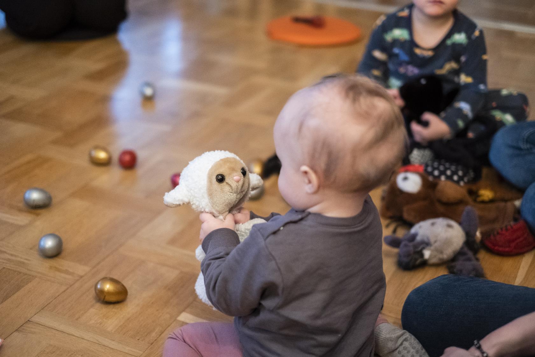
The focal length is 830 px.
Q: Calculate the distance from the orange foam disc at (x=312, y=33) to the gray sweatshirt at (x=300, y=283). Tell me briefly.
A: About 1.92 m.
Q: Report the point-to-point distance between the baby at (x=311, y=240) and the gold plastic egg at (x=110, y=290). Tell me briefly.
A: About 0.46 m, straight-line.
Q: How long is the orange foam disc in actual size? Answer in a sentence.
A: It comes to about 0.32 m.
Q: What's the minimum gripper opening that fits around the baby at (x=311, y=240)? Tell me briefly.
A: Roughly 0.25 m.
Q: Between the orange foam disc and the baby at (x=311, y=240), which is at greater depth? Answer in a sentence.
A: The farther one is the orange foam disc.
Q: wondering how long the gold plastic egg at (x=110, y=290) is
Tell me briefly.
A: Probably 0.06 m.
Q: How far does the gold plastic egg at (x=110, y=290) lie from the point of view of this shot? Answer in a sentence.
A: That's 1.41 m.
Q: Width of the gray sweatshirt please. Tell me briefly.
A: Something like 0.24 m.
